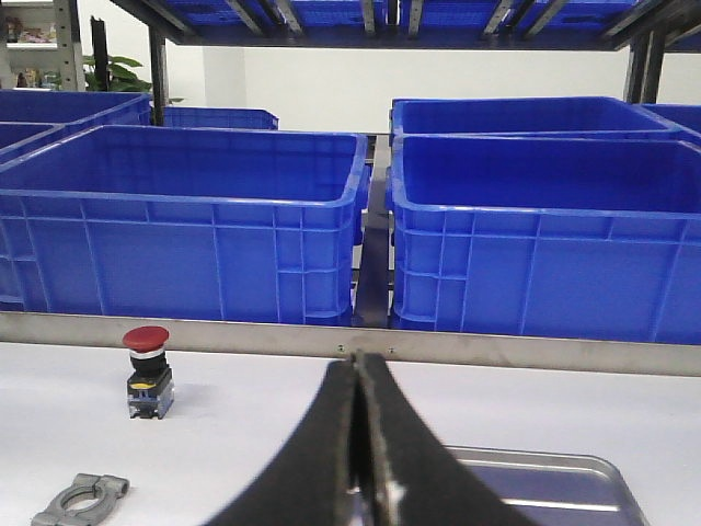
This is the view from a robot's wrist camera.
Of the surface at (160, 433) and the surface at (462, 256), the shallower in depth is the surface at (160, 433).
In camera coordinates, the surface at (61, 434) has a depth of 18 in.
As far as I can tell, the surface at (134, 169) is 34 in from the camera.
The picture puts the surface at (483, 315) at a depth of 23 in.
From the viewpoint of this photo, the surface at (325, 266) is 23 in away.
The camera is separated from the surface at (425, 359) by 23 in.
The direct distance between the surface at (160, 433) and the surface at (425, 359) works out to 11 in.
